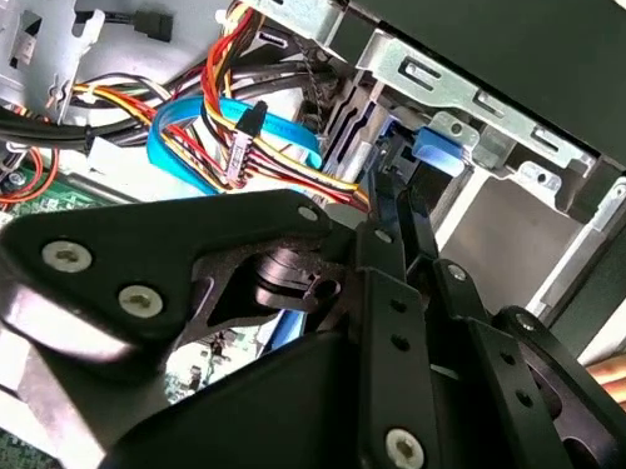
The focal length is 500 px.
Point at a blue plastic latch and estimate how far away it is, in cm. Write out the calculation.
Position in the image: (437, 150)
Edges: (416, 140), (464, 164)
Size in the image = sqrt((464 - 416)**2 + (164 - 140)**2) = 54 px
Actual size ~ 1.7 cm
Distance from the camera = focal length * actual size / size in the image = 500 * 1.7 / 54 = 15.7 cm
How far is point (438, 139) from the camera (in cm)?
15.7
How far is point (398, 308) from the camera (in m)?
0.096
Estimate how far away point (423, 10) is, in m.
0.129
